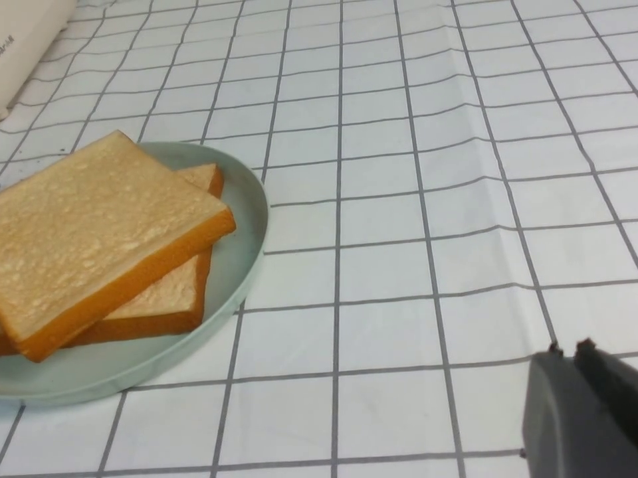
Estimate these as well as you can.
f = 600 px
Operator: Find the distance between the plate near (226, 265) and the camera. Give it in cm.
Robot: 31.8 cm.
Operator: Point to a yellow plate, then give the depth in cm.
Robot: Not in view.
